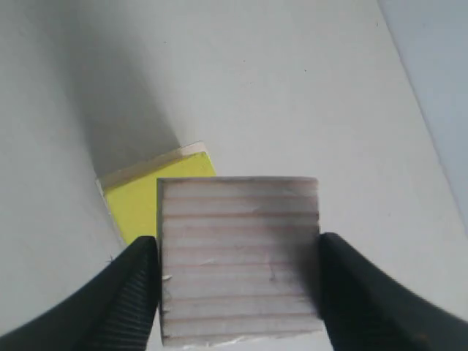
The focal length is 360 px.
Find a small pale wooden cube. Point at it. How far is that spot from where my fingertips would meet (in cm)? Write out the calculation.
Where the fingertips would meet: at (237, 262), depth: about 12.0 cm
Small pale wooden cube: at (238, 237), depth: about 10.8 cm
Ahead = object depth - fingertip depth = 10.8 - 12.0 = -1.2 cm
Right of the fingertips: about 0.0 cm
Down from the fingertips: about -1.1 cm
Distance = sqrt(ahead^2 + right^2 + down^2) = sqrt((-1.2)^2 + 0.0^2 + (-1.1)^2) = 1.6 cm
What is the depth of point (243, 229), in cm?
10.8
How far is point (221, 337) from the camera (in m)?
0.10
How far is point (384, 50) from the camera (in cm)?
42.6
